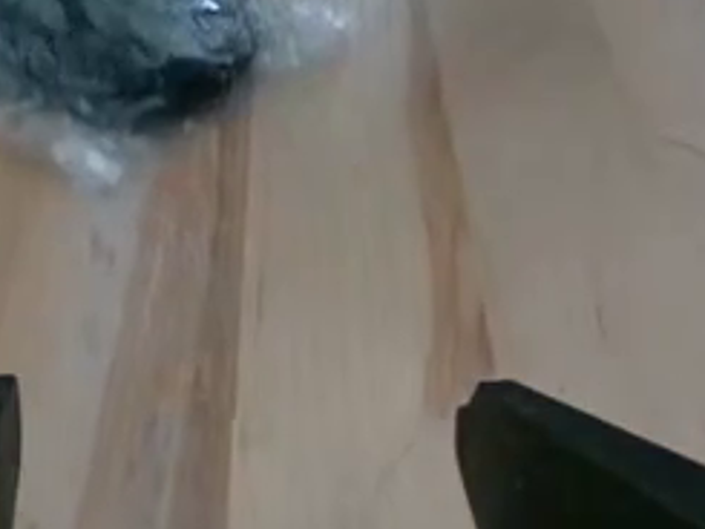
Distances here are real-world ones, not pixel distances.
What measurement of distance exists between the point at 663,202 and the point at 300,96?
8.4 cm

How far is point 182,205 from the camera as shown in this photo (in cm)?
20.0

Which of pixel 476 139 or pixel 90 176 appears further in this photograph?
pixel 476 139

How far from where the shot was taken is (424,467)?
0.533 feet

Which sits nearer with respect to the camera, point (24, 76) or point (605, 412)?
point (605, 412)

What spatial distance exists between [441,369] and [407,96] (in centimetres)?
8.6

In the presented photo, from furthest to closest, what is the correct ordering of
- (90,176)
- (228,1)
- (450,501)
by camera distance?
1. (228,1)
2. (90,176)
3. (450,501)

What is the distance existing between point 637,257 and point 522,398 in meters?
0.110

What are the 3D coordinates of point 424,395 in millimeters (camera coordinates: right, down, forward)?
(12, 23, 174)

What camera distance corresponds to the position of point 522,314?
19.1 centimetres

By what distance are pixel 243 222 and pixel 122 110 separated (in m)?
0.048

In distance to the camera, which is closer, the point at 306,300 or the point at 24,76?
the point at 306,300

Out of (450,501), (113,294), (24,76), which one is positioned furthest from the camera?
(24,76)

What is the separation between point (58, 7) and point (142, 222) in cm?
8.0

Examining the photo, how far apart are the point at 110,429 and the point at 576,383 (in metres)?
0.084

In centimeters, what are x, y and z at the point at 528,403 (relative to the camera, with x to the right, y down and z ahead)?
(1.7, 1.4, 10.3)

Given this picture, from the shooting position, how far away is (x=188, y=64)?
9.29 inches

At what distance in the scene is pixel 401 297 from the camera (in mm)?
190

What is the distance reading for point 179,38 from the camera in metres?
0.242

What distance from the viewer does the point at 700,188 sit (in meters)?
0.227

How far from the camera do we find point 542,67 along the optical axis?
256 mm

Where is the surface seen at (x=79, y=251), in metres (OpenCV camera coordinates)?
(-0.056, -0.003, 0.186)

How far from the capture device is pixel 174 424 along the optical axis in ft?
0.526
